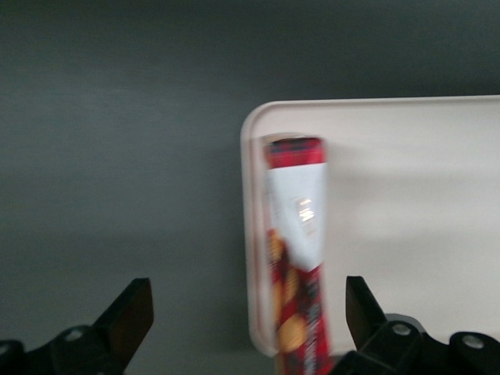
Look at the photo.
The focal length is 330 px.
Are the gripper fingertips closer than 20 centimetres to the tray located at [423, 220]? No.
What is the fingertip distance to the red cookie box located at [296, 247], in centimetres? Roughly 8.2 centimetres.
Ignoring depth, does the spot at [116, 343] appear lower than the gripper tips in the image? Yes.
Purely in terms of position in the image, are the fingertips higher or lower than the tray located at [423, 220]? Lower.
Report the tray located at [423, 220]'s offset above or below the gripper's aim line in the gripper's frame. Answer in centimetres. Down: 2.6 centimetres.
